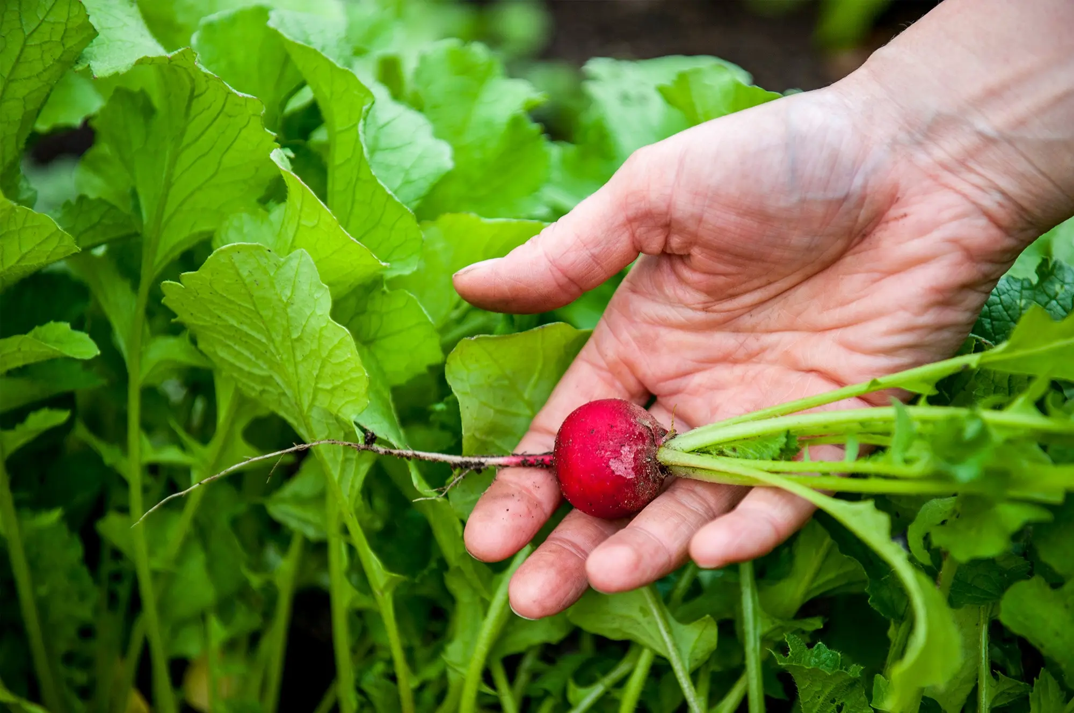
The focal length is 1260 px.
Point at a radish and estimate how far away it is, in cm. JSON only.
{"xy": [609, 457], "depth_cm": 34.3}
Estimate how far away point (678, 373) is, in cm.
38.3
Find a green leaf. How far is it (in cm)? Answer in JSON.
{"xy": [353, 157], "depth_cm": 35.3}
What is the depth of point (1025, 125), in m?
0.354
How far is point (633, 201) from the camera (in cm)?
35.3
